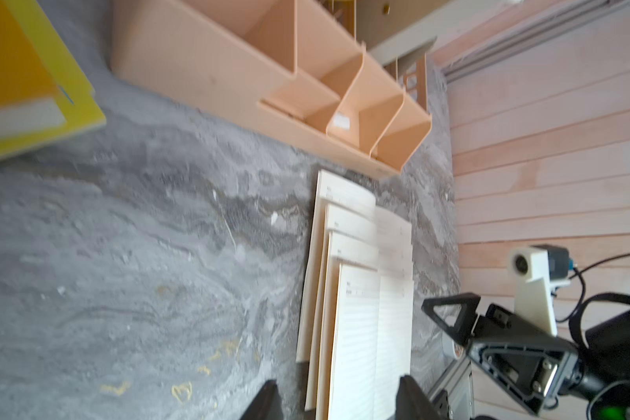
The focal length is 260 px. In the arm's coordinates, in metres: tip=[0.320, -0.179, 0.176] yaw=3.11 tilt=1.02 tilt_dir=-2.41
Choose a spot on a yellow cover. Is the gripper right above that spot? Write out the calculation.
Yellow cover: at (84, 117)
Spot straight below the gripper: (176, 334)
Offset right in the picture ≈ -0.067 m
Offset up in the picture ≈ 0.121 m
Picture right, in the arm's axes = (cos(yaw), sin(yaw)) = (cos(3.11), sin(3.11)) = (-1.000, 0.032)
Picture up, in the arm's axes = (-sin(yaw), cos(yaw)) = (-0.032, -1.000)
Move = offset right × picture right + offset up × picture up = -0.067 × (-1.000, 0.032) + 0.121 × (-0.032, -1.000) = (0.063, -0.123) m
Target = tip + move = (0.320, -0.179) + (0.063, -0.123) = (0.383, -0.302) m
Distance to move = √(0.063² + (-0.123)²) = 0.138 m
Lined up (within 0.02 m)? 0.138 ≥ 0.02, so no
